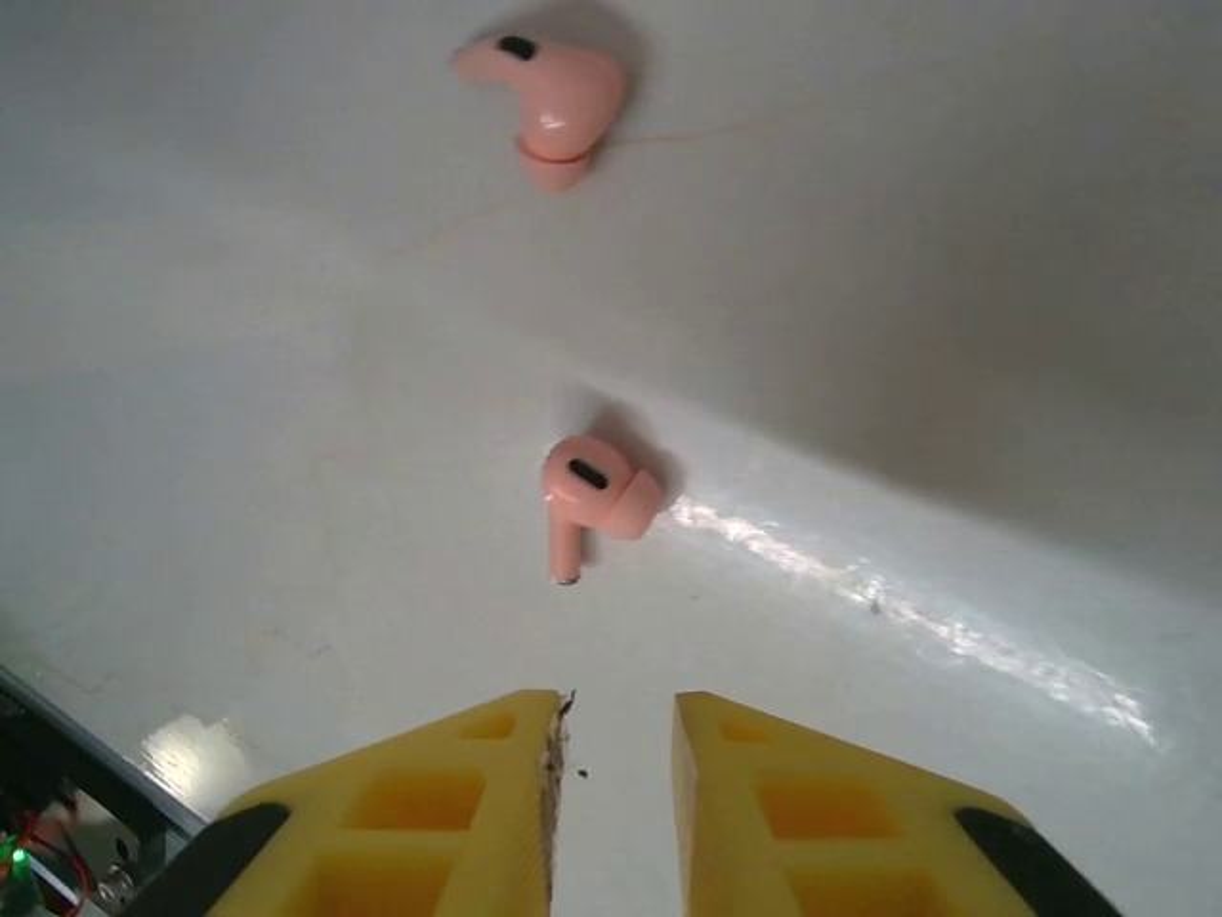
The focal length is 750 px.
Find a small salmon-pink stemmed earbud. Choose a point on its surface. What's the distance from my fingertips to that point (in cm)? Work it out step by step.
Where the fingertips would meet: pixel (618, 727), depth: about 9.4 cm
Small salmon-pink stemmed earbud: pixel (592, 486), depth: about 13.0 cm
Forward = object depth - fingertip depth = 13.0 - 9.4 = 3.6 cm
Right of the fingertips: about -0.4 cm
Down from the fingertips: about -2.9 cm
Total distance = sqrt(forward^2 + right^2 + down^2) = sqrt(3.6^2 + (-0.4)^2 + (-2.9)^2) = 4.6 cm
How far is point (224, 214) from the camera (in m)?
0.166
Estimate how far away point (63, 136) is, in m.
0.182
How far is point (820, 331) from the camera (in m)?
0.118
